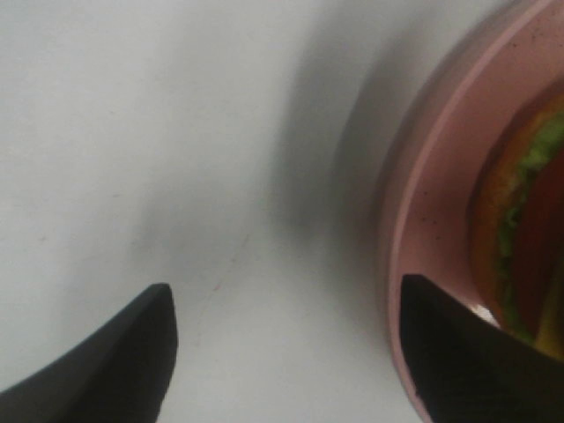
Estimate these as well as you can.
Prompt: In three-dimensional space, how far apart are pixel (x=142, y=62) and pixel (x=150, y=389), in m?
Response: 0.087 metres.

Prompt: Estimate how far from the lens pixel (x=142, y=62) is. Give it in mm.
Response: 127 millimetres.

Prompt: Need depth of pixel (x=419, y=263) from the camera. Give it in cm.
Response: 16.6 centimetres.

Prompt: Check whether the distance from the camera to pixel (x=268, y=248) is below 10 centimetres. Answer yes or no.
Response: No.

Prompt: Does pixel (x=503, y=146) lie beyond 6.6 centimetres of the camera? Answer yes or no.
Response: Yes.

